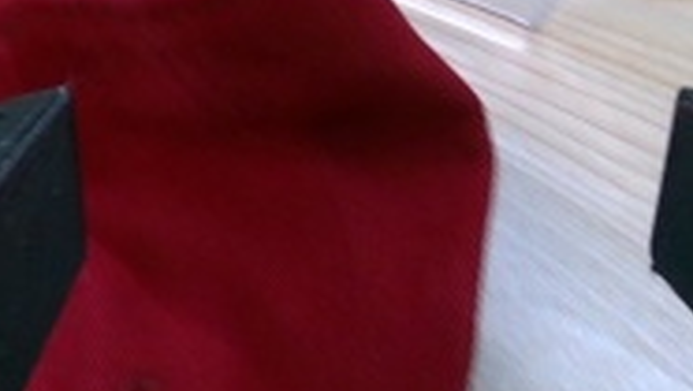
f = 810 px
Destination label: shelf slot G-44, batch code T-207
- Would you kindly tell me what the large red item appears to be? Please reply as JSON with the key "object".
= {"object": "piece of red fabric"}
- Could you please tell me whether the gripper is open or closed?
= It is open.
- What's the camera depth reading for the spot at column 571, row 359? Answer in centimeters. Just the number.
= 17.1
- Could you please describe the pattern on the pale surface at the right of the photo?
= It has a streaky, wood-like grain running diagonally across it.
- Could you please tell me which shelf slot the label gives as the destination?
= The label gives shelf slot G-44 as the destination.
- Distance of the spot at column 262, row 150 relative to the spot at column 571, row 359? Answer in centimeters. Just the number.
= 7.6
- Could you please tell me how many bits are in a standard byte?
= Eight bits
